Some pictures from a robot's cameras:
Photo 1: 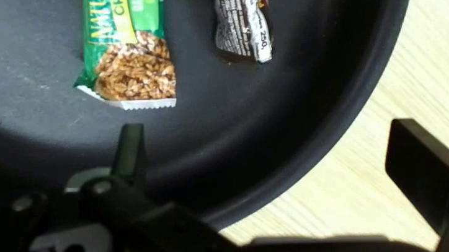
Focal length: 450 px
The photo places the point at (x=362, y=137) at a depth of 13 inches.
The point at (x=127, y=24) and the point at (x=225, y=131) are 4 inches apart.
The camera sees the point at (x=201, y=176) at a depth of 11 inches.
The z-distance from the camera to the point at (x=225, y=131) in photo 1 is 11 inches.
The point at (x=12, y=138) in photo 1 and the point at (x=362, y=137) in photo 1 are 9 inches apart.
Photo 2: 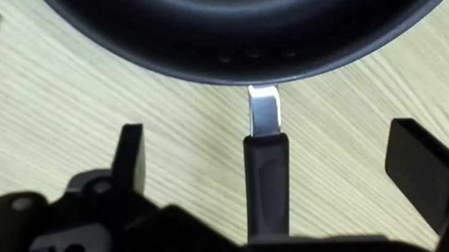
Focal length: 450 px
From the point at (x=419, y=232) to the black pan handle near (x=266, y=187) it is 10 inches.
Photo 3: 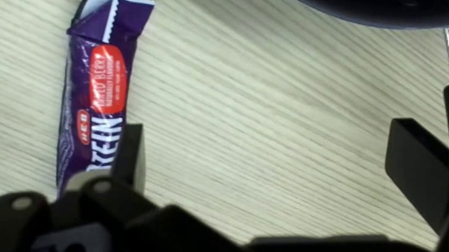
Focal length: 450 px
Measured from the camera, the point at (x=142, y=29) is 10 inches away.
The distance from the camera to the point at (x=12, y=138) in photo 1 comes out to 10 inches.
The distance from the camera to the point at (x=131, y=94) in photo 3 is 11 inches.
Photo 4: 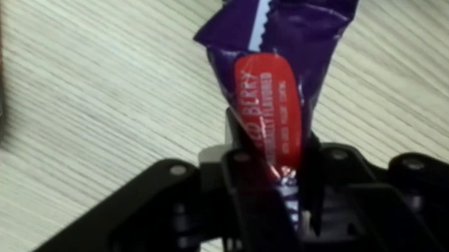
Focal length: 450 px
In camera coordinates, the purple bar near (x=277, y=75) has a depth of 5 inches.
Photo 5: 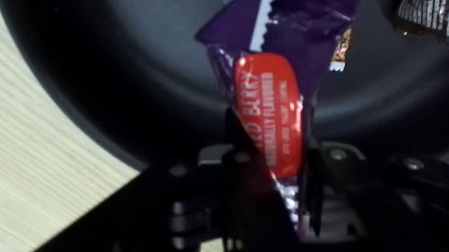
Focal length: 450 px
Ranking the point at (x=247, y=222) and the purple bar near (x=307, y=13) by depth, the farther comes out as the purple bar near (x=307, y=13).
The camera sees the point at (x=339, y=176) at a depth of 5 inches.
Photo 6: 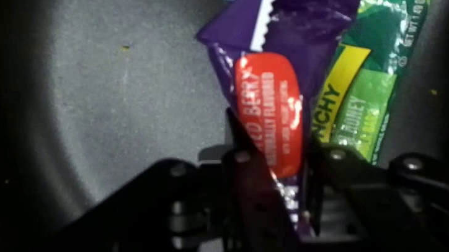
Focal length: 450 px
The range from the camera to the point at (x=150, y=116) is 8 inches.
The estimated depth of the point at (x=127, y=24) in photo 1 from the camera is 9 inches.
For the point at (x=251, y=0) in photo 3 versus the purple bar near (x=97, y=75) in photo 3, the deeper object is the point at (x=251, y=0) in photo 3.
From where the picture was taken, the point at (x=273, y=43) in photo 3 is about 11 inches away.
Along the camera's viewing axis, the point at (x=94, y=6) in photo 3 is 9 inches out.
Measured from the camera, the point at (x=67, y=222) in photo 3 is 4 inches away.
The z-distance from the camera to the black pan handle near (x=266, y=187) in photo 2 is 10 inches.
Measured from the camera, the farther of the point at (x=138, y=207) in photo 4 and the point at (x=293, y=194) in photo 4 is the point at (x=293, y=194) in photo 4.
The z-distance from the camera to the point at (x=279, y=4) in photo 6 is 5 inches.
